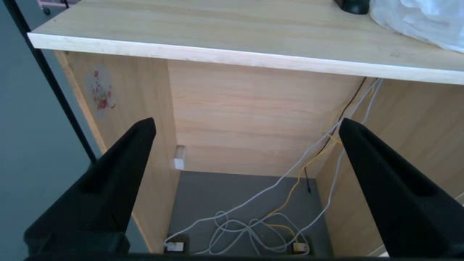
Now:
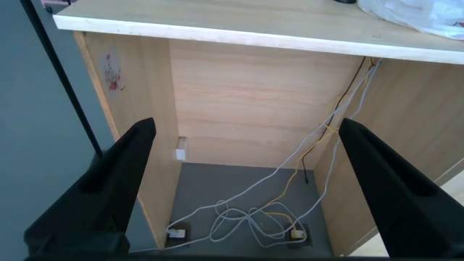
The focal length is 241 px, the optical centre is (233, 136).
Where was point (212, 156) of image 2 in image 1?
[211, 165]
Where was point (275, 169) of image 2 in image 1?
[277, 179]
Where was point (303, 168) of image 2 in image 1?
[305, 177]
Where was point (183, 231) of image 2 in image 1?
[181, 244]
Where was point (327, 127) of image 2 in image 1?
[330, 136]
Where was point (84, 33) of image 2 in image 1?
[66, 52]
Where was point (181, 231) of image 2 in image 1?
[179, 244]
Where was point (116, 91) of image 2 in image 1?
[106, 110]
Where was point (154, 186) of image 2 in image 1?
[151, 201]
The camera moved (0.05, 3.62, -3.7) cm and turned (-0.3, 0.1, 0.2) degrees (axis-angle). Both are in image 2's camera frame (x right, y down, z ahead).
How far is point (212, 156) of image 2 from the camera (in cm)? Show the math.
In image 1: (211, 165)
Lens distortion: small
Corrected for the turn = (211, 165) rotated by (0.3, -0.1, -0.2) degrees = (211, 164)
Shift in y = 164 − 156 = 8 px, too small to triangulate
Depth ≈ 130.9 cm
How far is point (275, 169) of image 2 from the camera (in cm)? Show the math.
In image 1: (277, 179)
Lens distortion: small
Corrected for the turn = (277, 179) rotated by (0.3, -0.1, -0.2) degrees = (277, 178)
Shift in y = 178 − 169 = 9 px, too small to triangulate
Depth ≈ 135.4 cm
